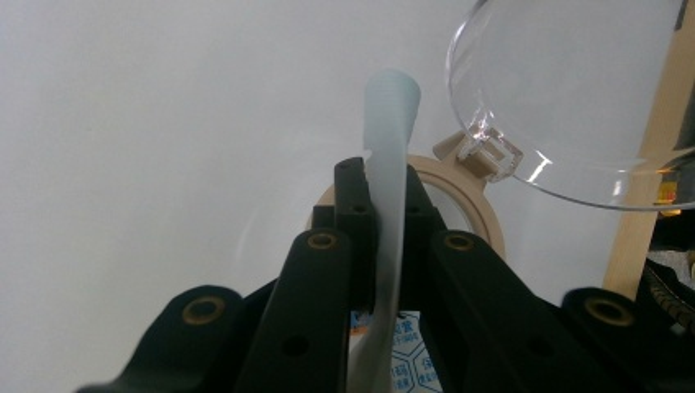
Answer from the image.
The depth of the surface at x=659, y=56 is 26.7 centimeters.
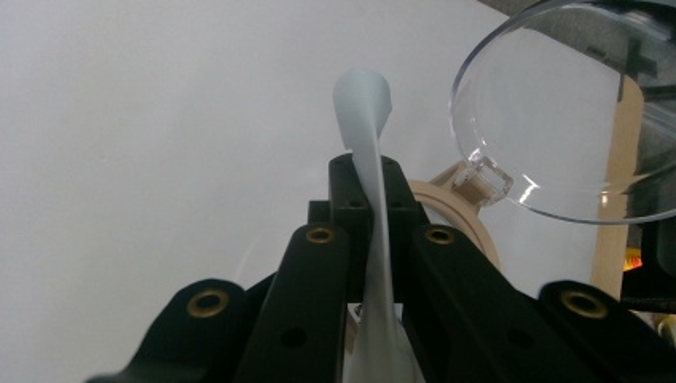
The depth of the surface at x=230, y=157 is 23.6 centimeters.
